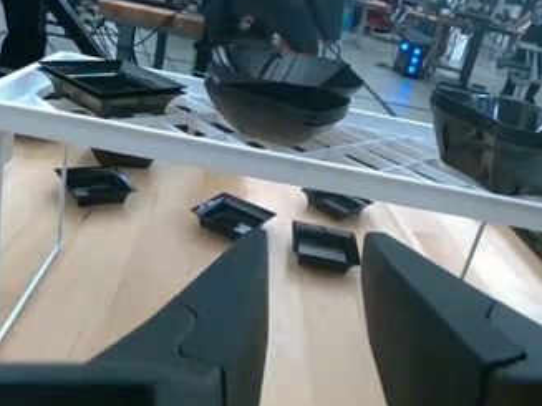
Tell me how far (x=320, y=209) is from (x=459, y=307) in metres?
0.519

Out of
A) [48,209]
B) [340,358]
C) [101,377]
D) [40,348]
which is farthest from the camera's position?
[48,209]

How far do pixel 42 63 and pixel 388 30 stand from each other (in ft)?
13.651

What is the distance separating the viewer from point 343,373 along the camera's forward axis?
36.2 cm

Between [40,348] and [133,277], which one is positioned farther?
[133,277]

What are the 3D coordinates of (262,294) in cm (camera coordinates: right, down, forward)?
(-0.1, 1.5, 9.0)

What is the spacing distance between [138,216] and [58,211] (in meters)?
0.068

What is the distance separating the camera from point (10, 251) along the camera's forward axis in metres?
0.400

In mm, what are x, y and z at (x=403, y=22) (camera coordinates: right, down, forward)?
(1018, -1390, 4098)

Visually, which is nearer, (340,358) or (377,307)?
(377,307)

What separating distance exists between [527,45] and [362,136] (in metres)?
4.339

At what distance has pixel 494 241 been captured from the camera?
61.2 centimetres

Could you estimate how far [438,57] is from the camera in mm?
4150

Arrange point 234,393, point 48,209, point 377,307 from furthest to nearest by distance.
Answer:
point 48,209 > point 377,307 > point 234,393

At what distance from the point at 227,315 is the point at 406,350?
0.029m

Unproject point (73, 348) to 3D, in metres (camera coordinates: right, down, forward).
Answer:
(-0.119, 0.088, 0.327)

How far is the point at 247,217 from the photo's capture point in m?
0.519

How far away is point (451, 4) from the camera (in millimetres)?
4028

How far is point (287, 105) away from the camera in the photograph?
28.3cm

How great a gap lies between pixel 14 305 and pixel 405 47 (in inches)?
164.80

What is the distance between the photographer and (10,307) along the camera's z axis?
34.8cm

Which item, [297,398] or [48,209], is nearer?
[297,398]

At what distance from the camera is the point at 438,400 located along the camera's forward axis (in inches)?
2.82
